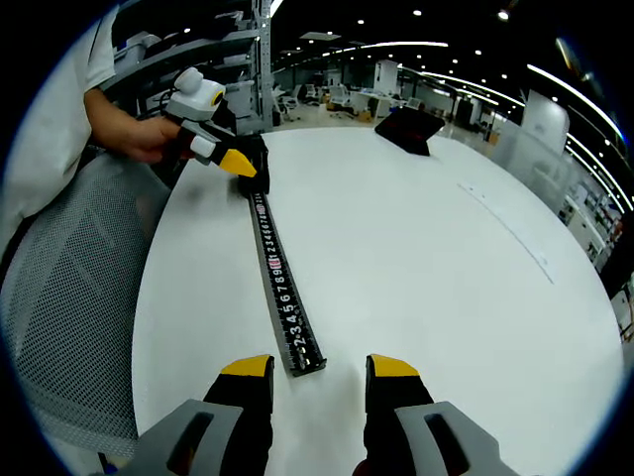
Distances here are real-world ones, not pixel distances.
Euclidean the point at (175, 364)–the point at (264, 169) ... 26.1 cm
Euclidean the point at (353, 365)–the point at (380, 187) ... 27.6 cm
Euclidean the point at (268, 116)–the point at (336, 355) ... 109.3 cm
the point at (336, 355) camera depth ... 14.7 cm
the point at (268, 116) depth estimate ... 88.1 cm
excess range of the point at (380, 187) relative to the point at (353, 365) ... 18.4 cm
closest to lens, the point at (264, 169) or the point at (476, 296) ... The point at (476, 296)
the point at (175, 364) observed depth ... 12.6 cm
